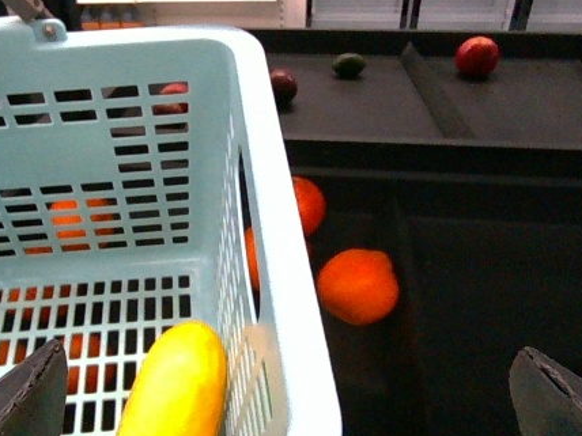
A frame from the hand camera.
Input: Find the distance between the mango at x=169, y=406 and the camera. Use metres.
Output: 0.274 m
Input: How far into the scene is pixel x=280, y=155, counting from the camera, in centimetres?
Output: 25.2 cm
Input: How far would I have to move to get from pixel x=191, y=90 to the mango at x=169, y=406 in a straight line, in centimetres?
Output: 19.1 cm
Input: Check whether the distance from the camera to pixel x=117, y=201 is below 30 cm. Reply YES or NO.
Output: NO
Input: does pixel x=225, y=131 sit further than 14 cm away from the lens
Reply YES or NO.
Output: YES
